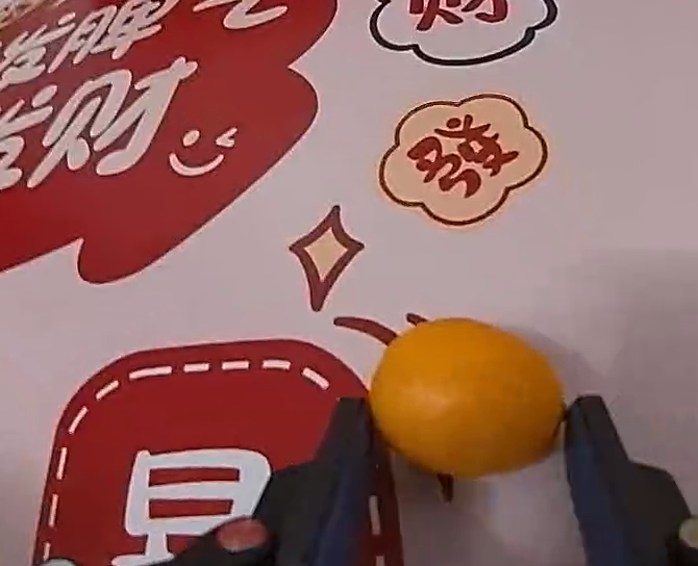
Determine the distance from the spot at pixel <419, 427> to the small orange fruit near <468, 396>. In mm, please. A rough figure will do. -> About 11mm.
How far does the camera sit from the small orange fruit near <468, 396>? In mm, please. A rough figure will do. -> About 111mm.
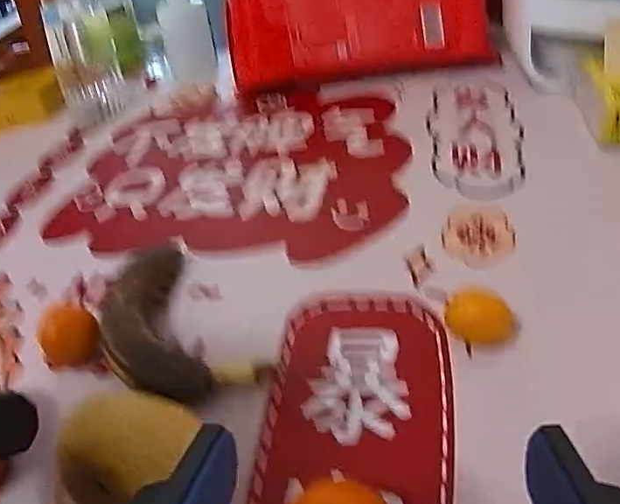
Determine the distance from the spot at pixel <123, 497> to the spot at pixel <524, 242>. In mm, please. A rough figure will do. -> About 284mm.
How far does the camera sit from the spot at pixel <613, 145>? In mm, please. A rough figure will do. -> About 407mm.
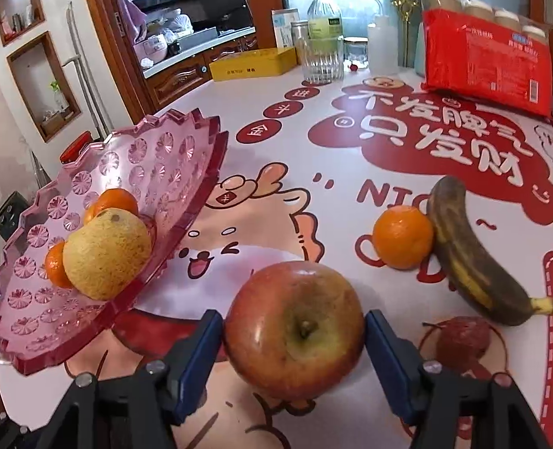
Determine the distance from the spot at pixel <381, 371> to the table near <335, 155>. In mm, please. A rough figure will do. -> About 214mm.
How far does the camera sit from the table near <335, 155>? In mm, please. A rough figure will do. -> About 256mm.
